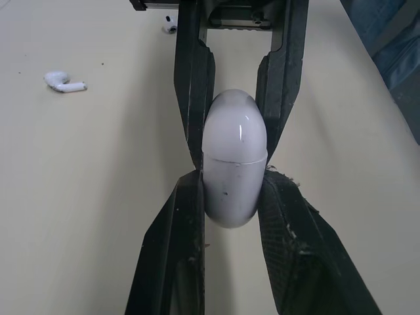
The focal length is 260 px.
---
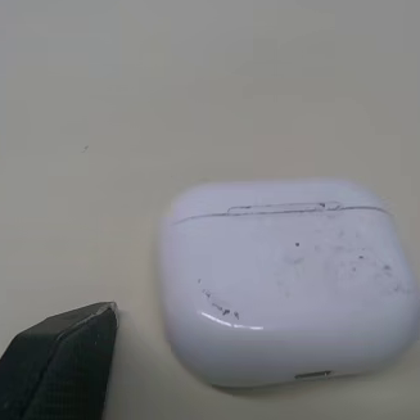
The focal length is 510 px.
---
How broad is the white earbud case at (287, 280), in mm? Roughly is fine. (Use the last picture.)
50 mm.
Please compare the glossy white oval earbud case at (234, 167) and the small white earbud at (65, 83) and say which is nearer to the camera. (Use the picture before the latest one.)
The glossy white oval earbud case.
